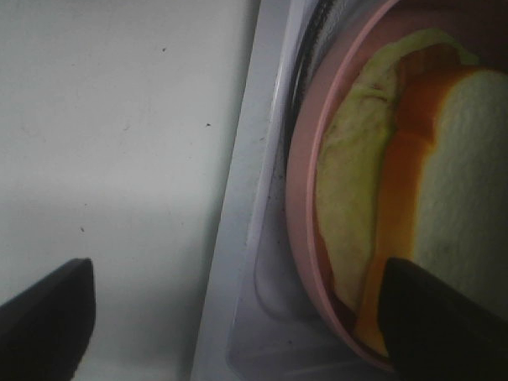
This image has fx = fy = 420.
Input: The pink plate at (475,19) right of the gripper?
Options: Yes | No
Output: Yes
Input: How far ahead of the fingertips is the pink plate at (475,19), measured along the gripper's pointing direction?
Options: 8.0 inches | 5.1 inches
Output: 5.1 inches
